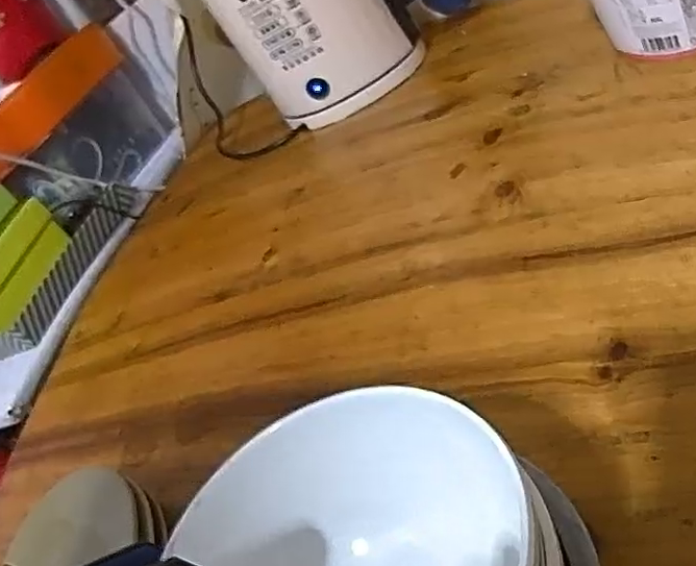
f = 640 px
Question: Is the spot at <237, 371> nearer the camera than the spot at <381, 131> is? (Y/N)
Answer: Y

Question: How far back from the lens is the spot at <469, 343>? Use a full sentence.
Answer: From where the picture was taken, the spot at <469, 343> is about 27.8 centimetres away.

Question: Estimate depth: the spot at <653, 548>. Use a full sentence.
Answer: The camera's distance to the spot at <653, 548> comes out to 16.9 centimetres.

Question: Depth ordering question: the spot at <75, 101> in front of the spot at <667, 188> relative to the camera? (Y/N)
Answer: N

